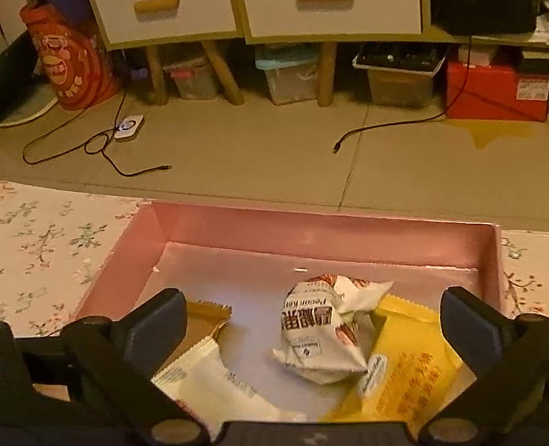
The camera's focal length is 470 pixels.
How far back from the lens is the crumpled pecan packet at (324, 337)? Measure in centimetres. Approximately 23.1cm
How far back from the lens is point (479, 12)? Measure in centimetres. Approximately 75.3cm
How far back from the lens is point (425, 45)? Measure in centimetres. Approximately 89.9cm
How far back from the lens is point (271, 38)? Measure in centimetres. Approximately 95.6cm
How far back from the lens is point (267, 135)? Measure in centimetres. Approximately 104.9cm
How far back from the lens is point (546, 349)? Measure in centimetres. Approximately 7.5cm
